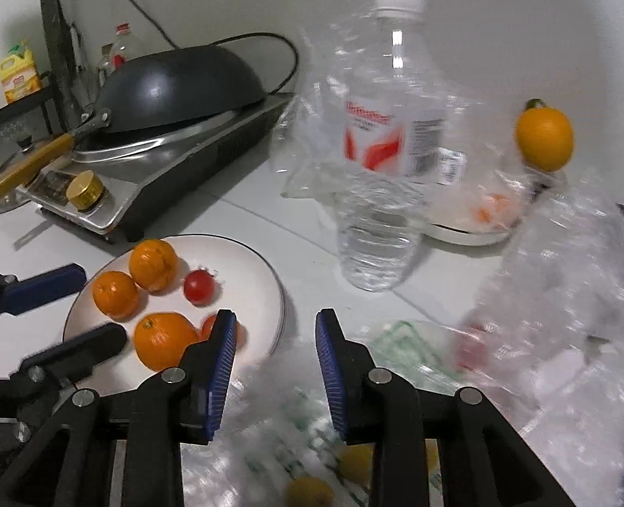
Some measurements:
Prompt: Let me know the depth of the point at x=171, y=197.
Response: That's 333 mm.

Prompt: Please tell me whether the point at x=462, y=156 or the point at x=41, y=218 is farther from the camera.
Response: The point at x=41, y=218 is the more distant one.

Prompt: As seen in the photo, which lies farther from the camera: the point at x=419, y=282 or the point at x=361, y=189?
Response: The point at x=419, y=282 is more distant.

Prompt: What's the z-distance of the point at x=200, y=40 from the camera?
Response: Around 514 mm.

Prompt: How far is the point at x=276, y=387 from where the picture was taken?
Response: Its depth is about 149 mm.

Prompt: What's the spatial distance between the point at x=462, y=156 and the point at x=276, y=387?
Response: The distance is about 260 mm.

